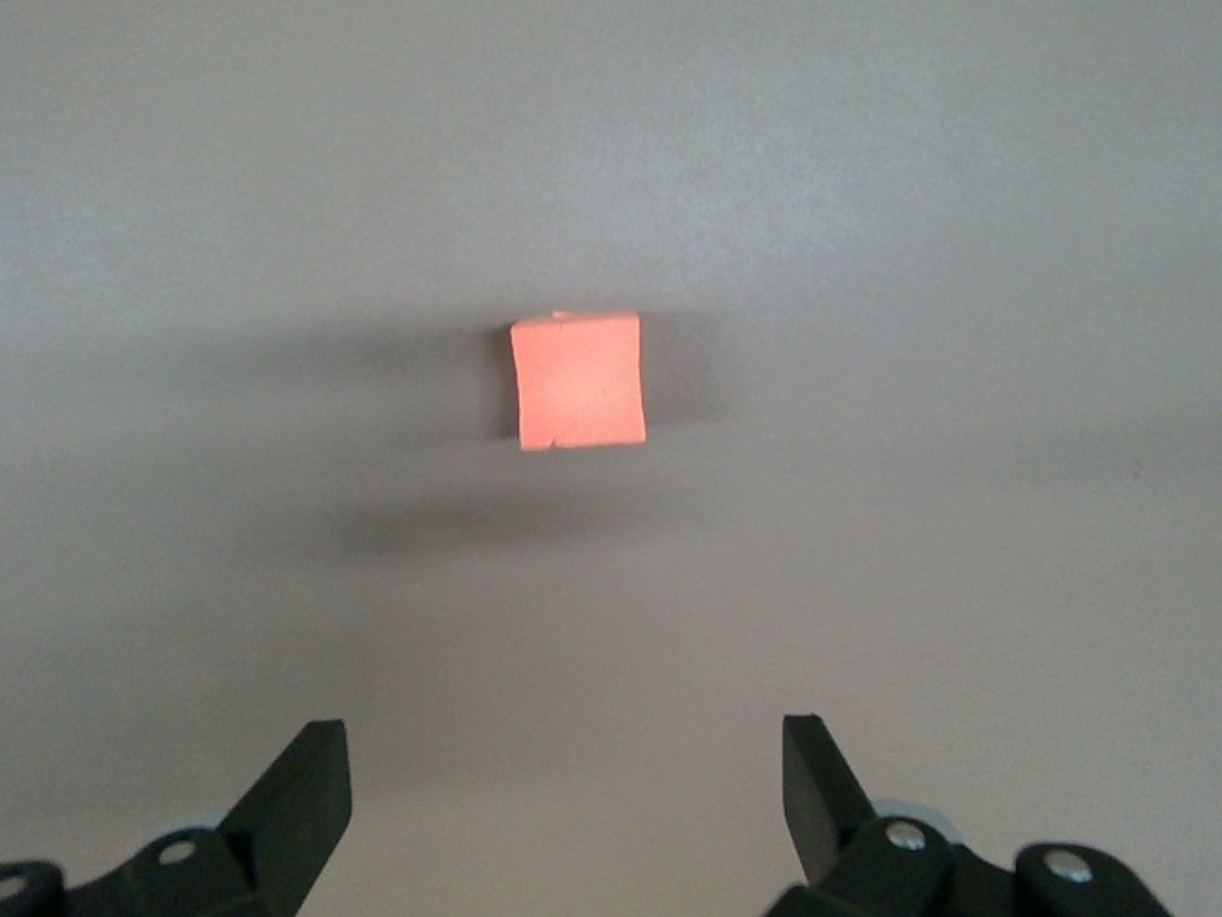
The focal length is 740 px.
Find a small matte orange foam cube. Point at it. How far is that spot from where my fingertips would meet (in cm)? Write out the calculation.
Where the fingertips would meet: at (567, 730), depth ≈ 16.4 cm
Small matte orange foam cube: at (575, 358), depth ≈ 36.1 cm
Forward = object depth - fingertip depth = 36.1 - 16.4 = 19.7 cm
Right of the fingertips ≈ -0.9 cm
Down from the fingertips ≈ -11.0 cm
Distance = √(forward² + right² + down²) = √(19.7² + (-0.9)² + (-11.0)²) = 22.6 cm
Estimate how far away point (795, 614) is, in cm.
43.5
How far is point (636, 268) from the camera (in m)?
0.384
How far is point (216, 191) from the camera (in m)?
0.368
